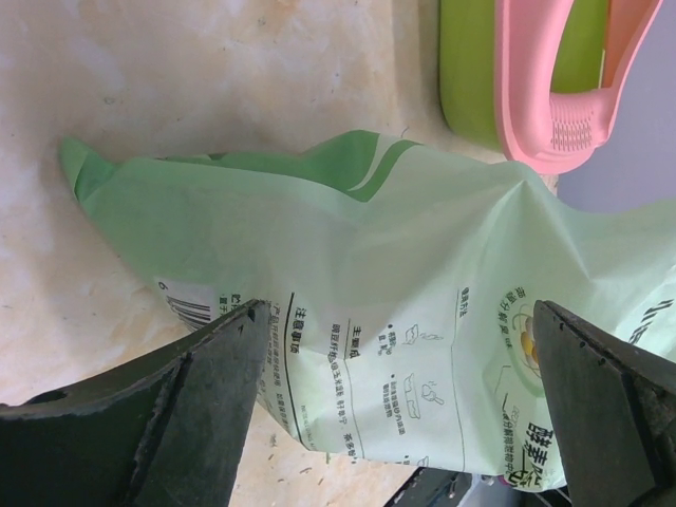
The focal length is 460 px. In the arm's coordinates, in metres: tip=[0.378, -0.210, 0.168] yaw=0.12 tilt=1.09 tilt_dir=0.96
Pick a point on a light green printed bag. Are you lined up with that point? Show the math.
Light green printed bag: at (400, 243)
Going straight down, the gripper lands at: (341, 299)
Error right in the picture ≈ 0.016 m
Error up in the picture ≈ 0.020 m
Picture right, in the arm's axes = (cos(yaw), sin(yaw)) = (cos(0.12), sin(0.12)) = (0.993, 0.120)
Picture up, in the arm's axes = (-sin(yaw), cos(yaw)) = (-0.120, 0.993)
Move = error right × picture right + error up × picture up = 0.016 × (0.993, 0.120) + 0.020 × (-0.120, 0.993) = (0.013, 0.022) m
New position = tip + move = (0.378, -0.210) + (0.013, 0.022) = (0.391, -0.188) m
Distance to move = √(0.013² + 0.022²) = 0.026 m
Lined up (within 0.02 m)? 0.026 ≥ 0.02, so no
